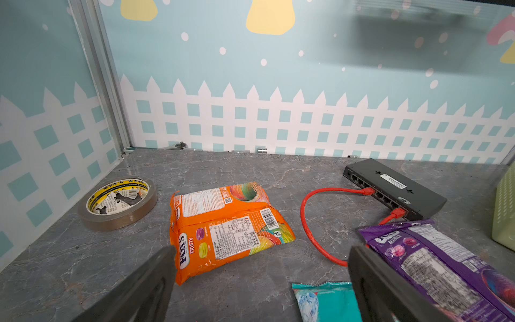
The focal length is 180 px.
Measured from the gripper's fingertips, the closer of the purple bag at (458, 282) and the teal candy bag at (328, 302) is the teal candy bag.
In image coordinates, the gripper lies on the following side of the fruit bag at (226, 223): right.
the on-screen vertical direction for getting the teal candy bag at (328, 302) to the fruit bag at (226, 223) is up
